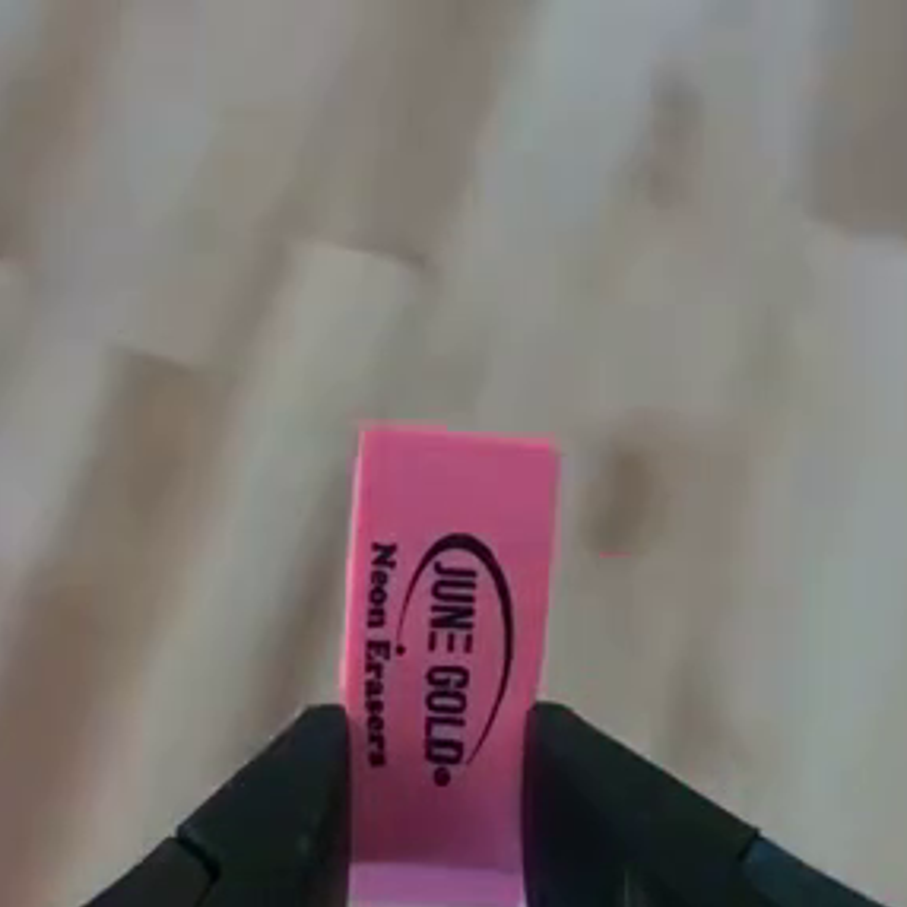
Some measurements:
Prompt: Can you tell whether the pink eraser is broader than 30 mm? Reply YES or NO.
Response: NO

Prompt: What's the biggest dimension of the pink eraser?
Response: ~47 mm

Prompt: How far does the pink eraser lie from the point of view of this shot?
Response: ~103 mm

